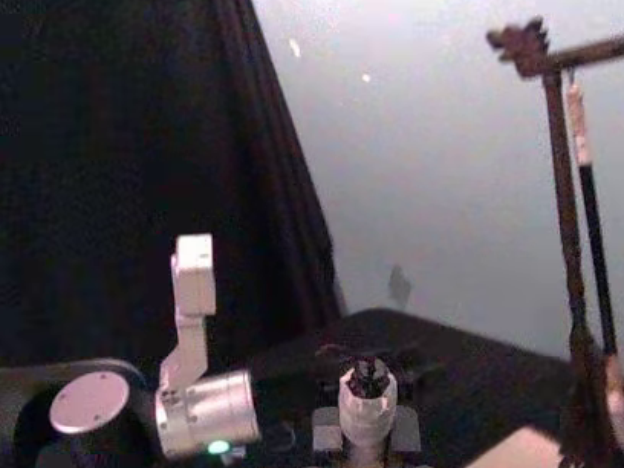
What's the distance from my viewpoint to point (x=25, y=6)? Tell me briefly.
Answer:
About 897 millimeters from the camera.
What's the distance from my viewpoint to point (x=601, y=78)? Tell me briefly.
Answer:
About 537 millimeters from the camera.
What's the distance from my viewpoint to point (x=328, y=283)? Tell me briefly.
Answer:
About 1134 millimeters from the camera.
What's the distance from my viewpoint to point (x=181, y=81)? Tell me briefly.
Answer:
About 1022 millimeters from the camera.
